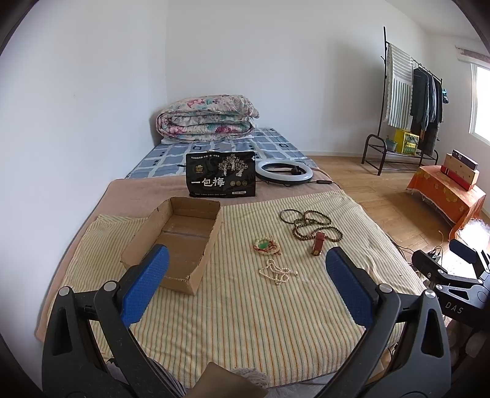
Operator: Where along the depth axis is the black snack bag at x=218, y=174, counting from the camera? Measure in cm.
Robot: About 62.7cm from the camera.
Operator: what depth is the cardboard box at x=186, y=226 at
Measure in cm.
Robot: I'd estimate 49.8cm.
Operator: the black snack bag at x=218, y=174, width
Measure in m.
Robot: That'd be about 0.152m.
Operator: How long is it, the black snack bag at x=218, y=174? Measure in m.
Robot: About 0.234m.
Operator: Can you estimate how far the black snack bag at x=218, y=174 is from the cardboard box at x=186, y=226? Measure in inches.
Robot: About 8.3in.
